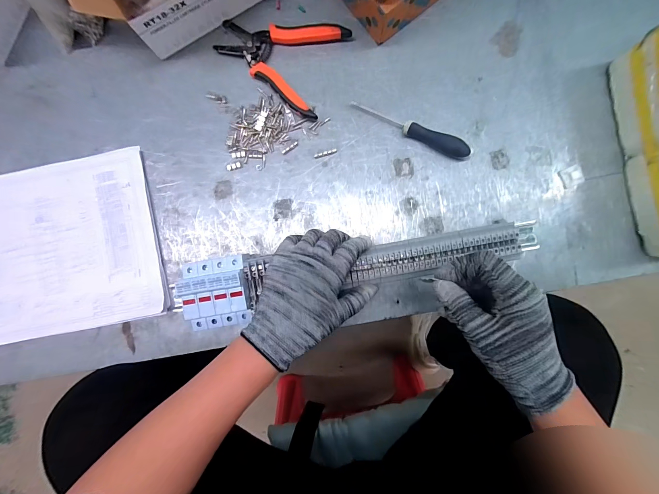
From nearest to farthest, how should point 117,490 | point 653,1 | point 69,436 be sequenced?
point 117,490, point 69,436, point 653,1

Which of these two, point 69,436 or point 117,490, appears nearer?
point 117,490

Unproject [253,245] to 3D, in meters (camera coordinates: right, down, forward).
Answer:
(-0.098, -0.002, 0.384)

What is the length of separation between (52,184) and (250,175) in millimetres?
251

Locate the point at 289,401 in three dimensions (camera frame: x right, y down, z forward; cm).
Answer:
(-9.2, 36.1, 70.3)

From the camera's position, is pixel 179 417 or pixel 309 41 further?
pixel 309 41

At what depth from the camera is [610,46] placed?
0.370m

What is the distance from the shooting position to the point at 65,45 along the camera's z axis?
1.251 feet

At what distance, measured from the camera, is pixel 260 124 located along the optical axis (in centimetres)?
37.9

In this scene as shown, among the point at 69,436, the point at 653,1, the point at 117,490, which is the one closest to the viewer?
the point at 117,490

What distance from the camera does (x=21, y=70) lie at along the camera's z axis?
1.284ft

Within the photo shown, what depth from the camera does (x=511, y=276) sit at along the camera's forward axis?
24.2 centimetres

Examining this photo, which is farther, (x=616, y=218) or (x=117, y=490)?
(x=616, y=218)

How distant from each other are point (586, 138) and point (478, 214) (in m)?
0.167

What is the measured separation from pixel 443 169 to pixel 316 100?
7.31 inches

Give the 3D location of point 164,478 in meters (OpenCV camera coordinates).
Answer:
(-0.137, 0.192, 0.252)

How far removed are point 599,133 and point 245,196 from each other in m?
0.455

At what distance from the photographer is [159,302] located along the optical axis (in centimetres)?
37.4

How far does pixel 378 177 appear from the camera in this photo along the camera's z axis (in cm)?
38.2

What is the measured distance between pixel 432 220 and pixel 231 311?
26.4cm

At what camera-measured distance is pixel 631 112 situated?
1.174 ft

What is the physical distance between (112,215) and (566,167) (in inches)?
22.53

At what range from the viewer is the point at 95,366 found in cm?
38.0
